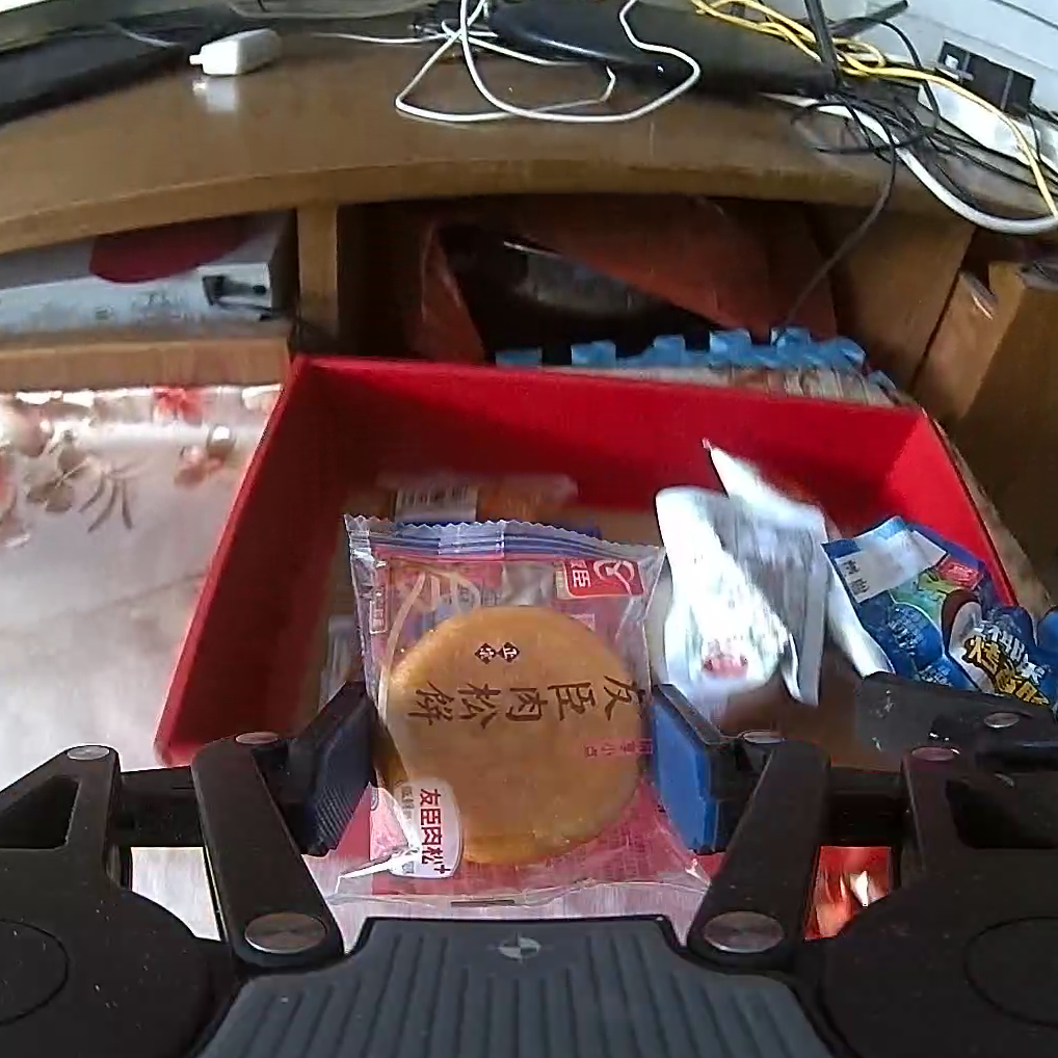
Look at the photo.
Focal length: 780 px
- hey which is further back, the cardboard box @ 1026,369 or the round golden pastry
- the cardboard box
- narrower than 7 centimetres, the round golden pastry? Reply YES or NO.
- YES
- Quick one: depth of the red box @ 350,421?
- about 32.9 centimetres
- How much distance lies between the red box @ 350,421 and the cardboard box @ 1026,369, point to point?
- about 41.3 centimetres
